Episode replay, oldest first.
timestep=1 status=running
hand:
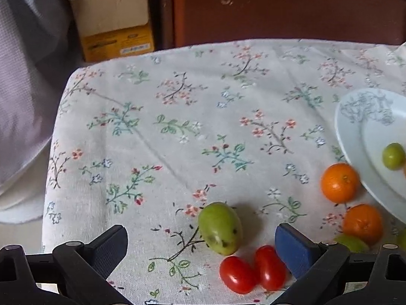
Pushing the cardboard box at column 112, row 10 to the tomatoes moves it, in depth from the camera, closer
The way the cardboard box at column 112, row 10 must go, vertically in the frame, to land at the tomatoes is down.
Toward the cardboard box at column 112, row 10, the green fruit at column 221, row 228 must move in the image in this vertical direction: up.
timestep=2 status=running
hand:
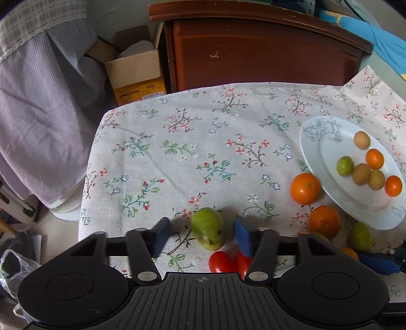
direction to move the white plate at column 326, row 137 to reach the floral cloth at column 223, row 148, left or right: left
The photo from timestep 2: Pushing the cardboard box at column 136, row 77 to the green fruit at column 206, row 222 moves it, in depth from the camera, closer
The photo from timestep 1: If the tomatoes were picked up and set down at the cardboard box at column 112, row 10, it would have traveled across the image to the left.
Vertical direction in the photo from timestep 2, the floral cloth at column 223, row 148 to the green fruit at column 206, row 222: down.
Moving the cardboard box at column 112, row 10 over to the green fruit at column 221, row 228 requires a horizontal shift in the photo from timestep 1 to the right.
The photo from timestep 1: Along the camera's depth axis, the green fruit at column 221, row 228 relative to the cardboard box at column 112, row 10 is closer.
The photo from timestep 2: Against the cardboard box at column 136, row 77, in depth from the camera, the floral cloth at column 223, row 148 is closer.
